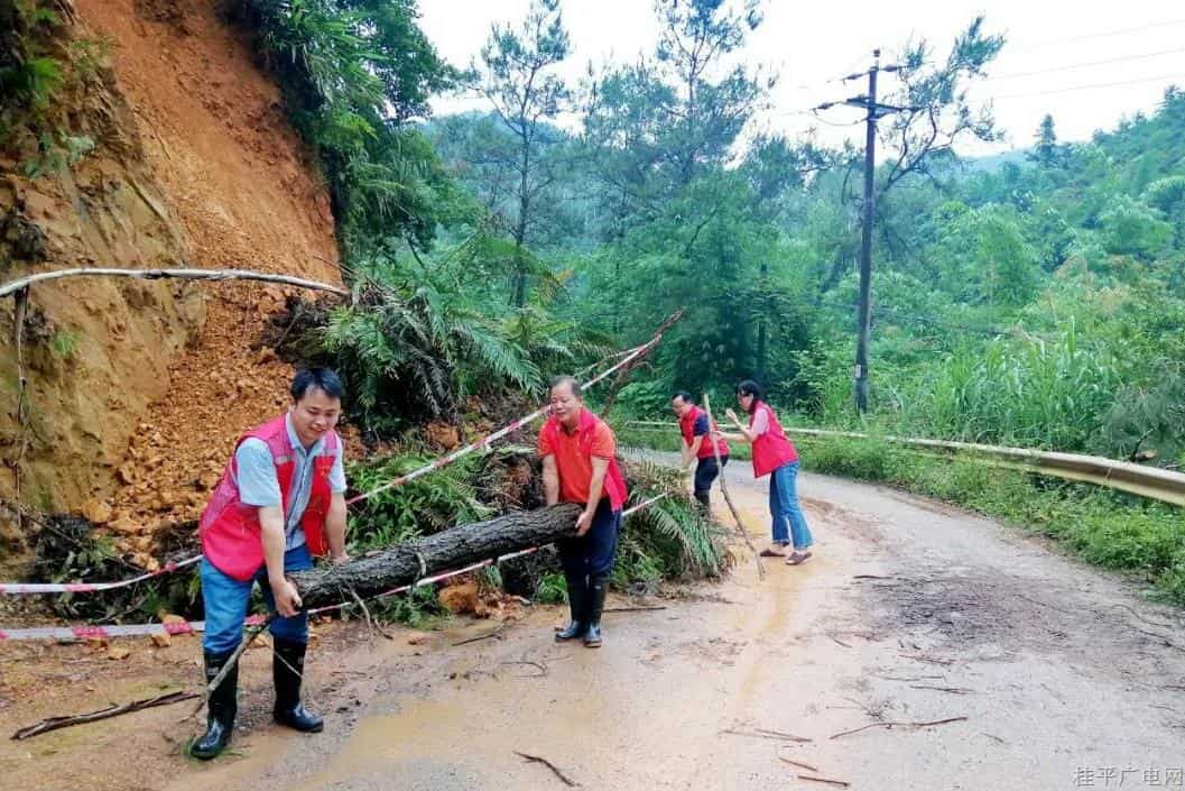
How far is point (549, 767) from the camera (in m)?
3.824
